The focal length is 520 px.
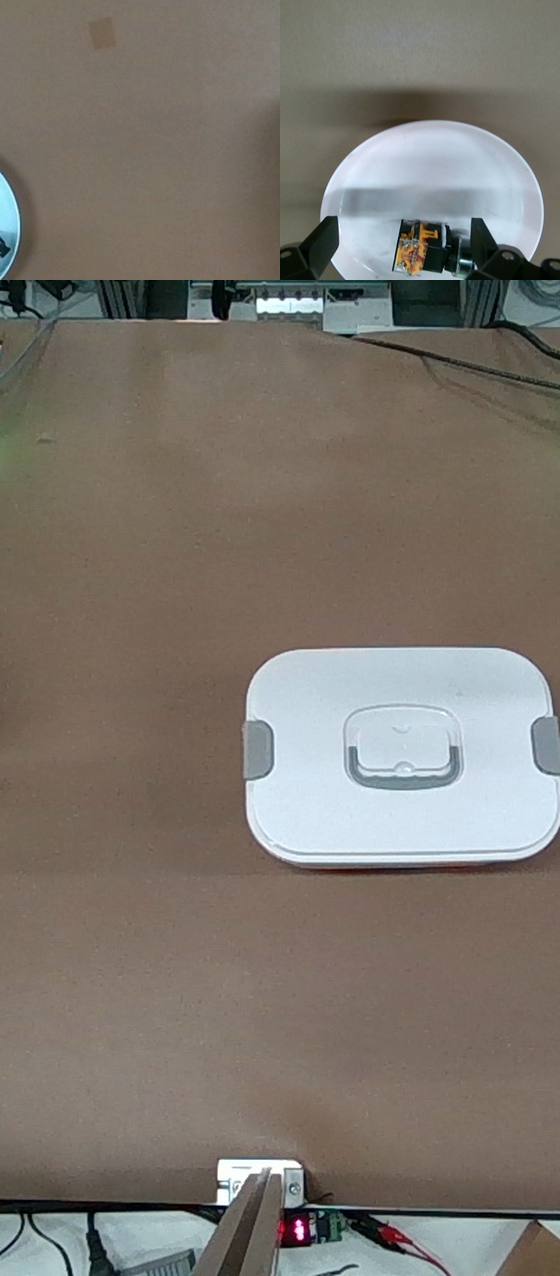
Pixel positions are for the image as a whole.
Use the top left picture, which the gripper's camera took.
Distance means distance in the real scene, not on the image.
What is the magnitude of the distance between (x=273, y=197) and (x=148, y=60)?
0.649 ft

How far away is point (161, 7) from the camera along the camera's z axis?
0.555m

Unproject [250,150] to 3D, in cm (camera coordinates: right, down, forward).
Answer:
(11.7, 1.3, 55.4)

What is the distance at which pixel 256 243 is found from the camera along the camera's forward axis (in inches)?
21.86

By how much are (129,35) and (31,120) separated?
0.449 ft

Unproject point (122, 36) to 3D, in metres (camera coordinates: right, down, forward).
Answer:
(-0.019, -0.106, 0.556)

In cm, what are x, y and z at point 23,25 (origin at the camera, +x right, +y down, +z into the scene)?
(-12.3, -11.8, 55.8)

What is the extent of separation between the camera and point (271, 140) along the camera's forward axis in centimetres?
55.4

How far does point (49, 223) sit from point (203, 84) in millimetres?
223

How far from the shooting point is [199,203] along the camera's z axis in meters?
0.556

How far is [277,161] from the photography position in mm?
554

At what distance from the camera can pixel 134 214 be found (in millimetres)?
558

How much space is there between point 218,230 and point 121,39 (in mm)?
228

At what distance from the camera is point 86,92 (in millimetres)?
557

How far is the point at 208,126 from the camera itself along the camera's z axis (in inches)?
21.85

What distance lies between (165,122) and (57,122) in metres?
0.115

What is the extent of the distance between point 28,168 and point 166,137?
15.3 cm

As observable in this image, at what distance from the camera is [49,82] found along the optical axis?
55.8 cm
